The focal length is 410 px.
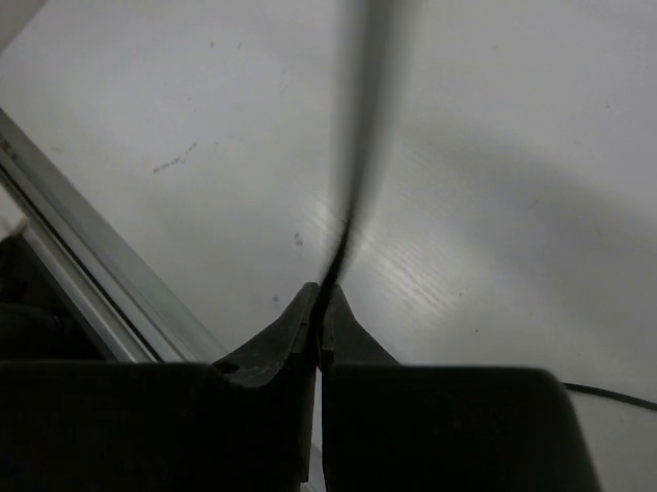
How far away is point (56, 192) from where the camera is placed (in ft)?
1.127

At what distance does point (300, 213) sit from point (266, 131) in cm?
7.1

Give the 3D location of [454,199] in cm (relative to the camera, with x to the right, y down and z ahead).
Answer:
(7.5, -2.8, 24.2)

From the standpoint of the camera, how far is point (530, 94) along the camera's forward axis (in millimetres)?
246

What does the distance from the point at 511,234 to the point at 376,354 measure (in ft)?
0.573

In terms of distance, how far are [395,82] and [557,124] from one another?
0.346 ft

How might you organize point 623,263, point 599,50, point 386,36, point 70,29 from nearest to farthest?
point 623,263 → point 599,50 → point 386,36 → point 70,29

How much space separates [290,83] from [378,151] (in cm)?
9.1

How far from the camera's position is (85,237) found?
12.64 inches

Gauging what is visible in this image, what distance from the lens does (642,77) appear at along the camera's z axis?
230mm

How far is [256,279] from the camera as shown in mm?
265

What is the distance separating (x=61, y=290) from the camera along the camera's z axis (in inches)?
12.01

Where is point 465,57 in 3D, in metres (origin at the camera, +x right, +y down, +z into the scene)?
(0.091, -0.125, 0.265)

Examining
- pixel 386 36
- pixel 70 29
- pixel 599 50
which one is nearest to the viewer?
pixel 599 50

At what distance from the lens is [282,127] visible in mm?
291

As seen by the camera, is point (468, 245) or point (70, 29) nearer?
point (468, 245)

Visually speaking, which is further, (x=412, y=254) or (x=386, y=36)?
(x=386, y=36)

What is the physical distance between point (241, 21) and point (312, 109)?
0.114m

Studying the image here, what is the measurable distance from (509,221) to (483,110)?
0.075 meters

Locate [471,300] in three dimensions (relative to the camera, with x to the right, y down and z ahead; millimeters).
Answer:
(80, 30, 225)

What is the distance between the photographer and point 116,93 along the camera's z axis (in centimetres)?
34.8

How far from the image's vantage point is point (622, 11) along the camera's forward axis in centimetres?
24.3
